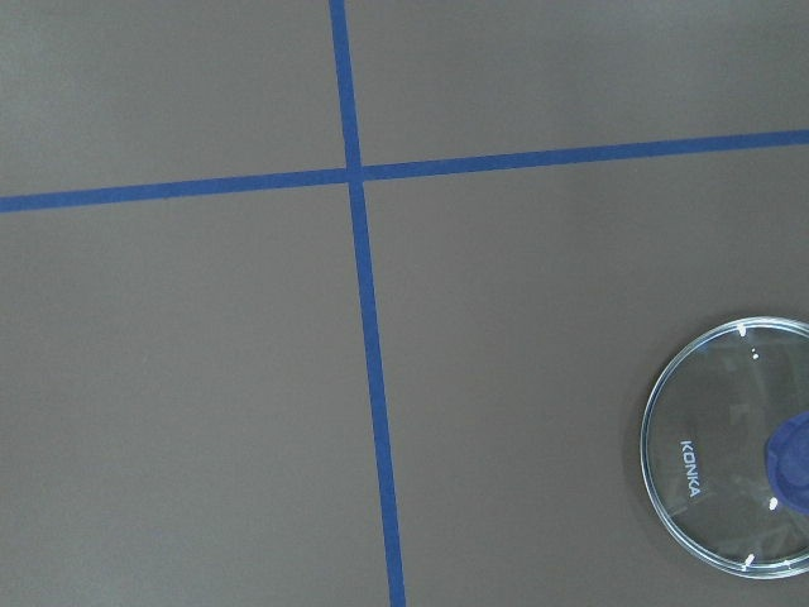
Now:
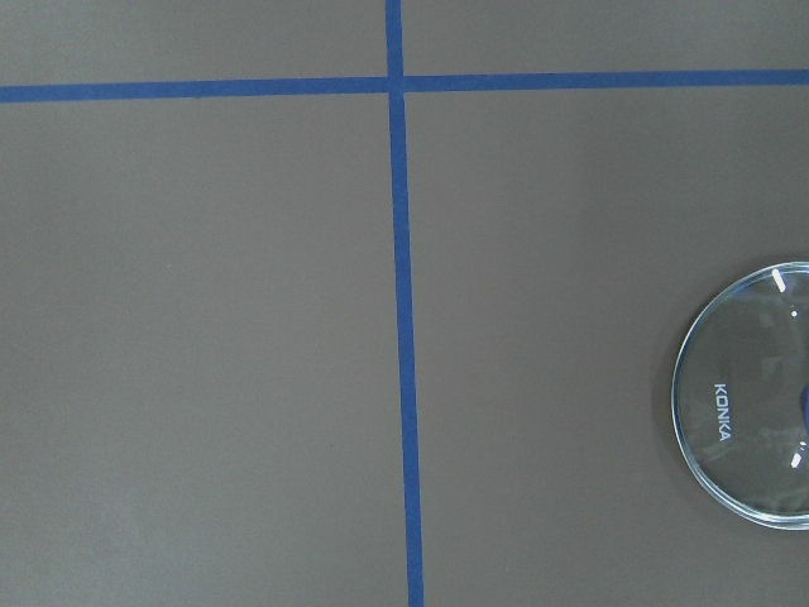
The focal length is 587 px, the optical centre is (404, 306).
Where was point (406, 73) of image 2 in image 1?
[364, 164]
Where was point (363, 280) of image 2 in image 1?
[335, 361]
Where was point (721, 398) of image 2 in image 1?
[687, 455]
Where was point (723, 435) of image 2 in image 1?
[693, 491]
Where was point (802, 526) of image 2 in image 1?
[778, 574]
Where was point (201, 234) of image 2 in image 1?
[175, 328]
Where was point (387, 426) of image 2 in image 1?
[367, 503]
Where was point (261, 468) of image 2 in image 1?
[245, 554]
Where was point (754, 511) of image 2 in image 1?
[728, 561]
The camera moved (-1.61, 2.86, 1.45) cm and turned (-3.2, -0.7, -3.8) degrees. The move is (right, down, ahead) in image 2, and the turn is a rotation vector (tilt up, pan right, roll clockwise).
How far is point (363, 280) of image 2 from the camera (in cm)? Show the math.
In image 1: (335, 361)
Lens distortion: small
With the camera's turn undone = (335, 361) rotated by (3.2, 0.7, 3.8) degrees = (340, 324)
Shift in y = 324 - 280 = 44 px
Pixels from centre = 324 - 306 = 18 px
Depth = (focal length * move down - pixels from centre * move ahead) / shift = (587 * 2.86 - 18 * 1.45) / 44 = (1678.82 - 26.1) / 44 = 1652.72 / 44 = 37.6 cm
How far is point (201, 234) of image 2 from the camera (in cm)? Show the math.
In image 1: (175, 328)
Lens distortion: small
With the camera's turn undone = (175, 328) rotated by (3.2, 0.7, 3.8) degrees = (183, 280)
Shift in y = 280 - 234 = 46 px
Pixels from centre = 280 - 306 = -26 px
Depth = (focal length * move down - pixels from centre * move ahead) / shift = (587 * 2.86 - (-26) * 1.45) / 46 = (1678.82 - (-37.7)) / 46 = 1716.52 / 46 = 37.3 cm
